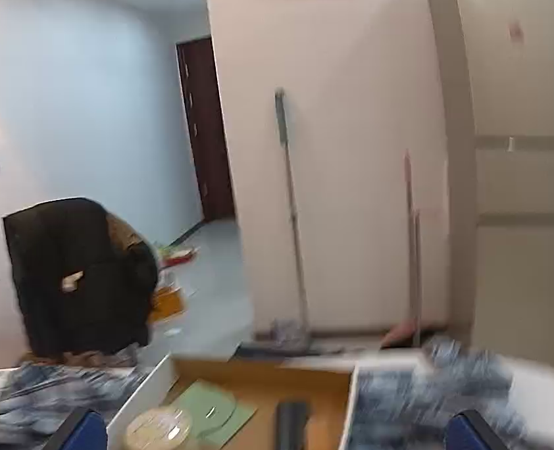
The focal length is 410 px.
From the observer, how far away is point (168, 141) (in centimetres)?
404.6

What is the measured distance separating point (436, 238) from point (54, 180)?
2.24 m

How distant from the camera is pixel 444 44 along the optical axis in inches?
52.56

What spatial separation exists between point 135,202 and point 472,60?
2908 millimetres

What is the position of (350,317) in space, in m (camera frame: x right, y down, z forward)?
(0.350, 0.433, 1.864)

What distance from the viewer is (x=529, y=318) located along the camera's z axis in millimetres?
1225

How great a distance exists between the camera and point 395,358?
19.97 inches

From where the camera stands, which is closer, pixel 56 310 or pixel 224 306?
pixel 56 310

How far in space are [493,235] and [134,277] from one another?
1.33m

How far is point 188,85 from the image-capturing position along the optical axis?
439.6cm

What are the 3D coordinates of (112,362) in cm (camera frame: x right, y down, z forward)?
(-83.2, 66.7, 182.3)

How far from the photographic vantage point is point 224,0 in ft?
5.31

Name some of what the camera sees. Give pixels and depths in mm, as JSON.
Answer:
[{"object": "tall fridge", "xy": [537, 132], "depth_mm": 1067}, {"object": "shallow cardboard box", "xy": [149, 392], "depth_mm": 433}, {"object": "round pale tin", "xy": [162, 435], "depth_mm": 334}, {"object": "jacket-draped chair", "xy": [79, 276], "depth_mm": 1460}, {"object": "green pouch", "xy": [215, 408], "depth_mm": 425}]

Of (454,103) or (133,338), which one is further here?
(133,338)

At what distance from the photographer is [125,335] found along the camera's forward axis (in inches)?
62.72

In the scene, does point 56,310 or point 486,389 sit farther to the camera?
point 56,310

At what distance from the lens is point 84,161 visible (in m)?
2.66

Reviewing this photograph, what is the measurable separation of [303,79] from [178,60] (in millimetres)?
3236
